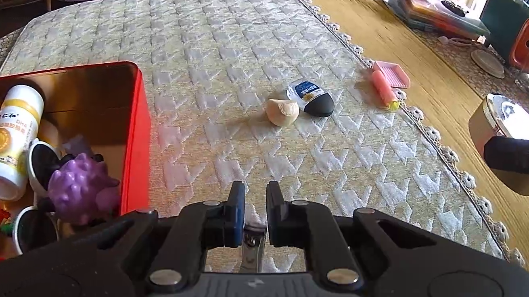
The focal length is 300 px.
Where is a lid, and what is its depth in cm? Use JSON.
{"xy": [503, 114], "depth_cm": 14.1}
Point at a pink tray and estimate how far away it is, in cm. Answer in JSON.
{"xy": [395, 75], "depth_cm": 37.5}
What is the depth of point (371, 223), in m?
0.083
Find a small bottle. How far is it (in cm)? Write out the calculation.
Position in the image: (314, 101)
Edge pixels: (290, 84), (332, 112)
Span in the image = sqrt((332 - 290)**2 + (112 - 84)**2) = 50 px
Physical span ~ 5.4 cm
Distance = focal length * physical span / span in the image = 300 * 5.4 / 50 = 32.4 cm
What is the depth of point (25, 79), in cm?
23.0
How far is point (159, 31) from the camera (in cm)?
40.8
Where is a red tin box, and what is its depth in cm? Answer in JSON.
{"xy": [95, 101], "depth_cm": 26.6}
